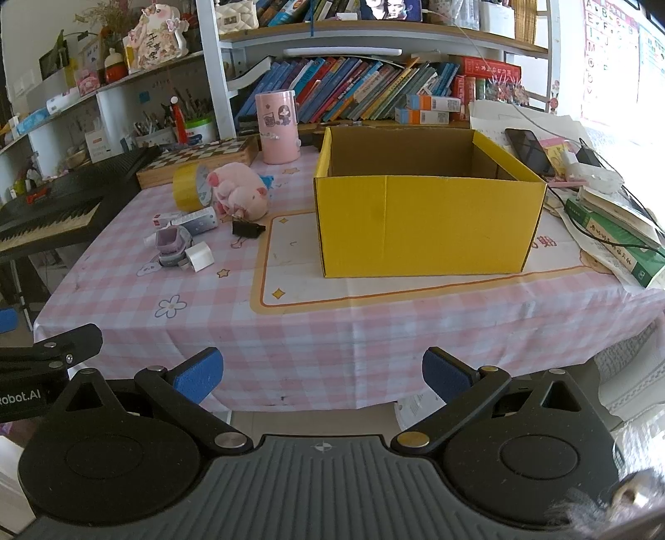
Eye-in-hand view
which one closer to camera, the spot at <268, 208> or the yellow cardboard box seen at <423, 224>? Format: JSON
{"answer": "yellow cardboard box seen at <423, 224>"}
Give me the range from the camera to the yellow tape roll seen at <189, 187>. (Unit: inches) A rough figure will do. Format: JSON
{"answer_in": 18}
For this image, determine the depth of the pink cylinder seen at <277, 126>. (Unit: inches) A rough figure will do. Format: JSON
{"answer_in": 24}
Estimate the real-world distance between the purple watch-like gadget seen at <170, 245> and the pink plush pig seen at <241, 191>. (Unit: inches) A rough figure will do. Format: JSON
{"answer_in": 5}
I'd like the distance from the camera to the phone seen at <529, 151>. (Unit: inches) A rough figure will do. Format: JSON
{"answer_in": 20}
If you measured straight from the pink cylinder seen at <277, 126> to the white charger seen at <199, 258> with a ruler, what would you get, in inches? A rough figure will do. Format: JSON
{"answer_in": 15}
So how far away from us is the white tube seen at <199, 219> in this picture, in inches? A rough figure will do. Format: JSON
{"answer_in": 17}
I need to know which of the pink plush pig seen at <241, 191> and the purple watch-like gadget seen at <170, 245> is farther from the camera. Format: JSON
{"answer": "pink plush pig"}
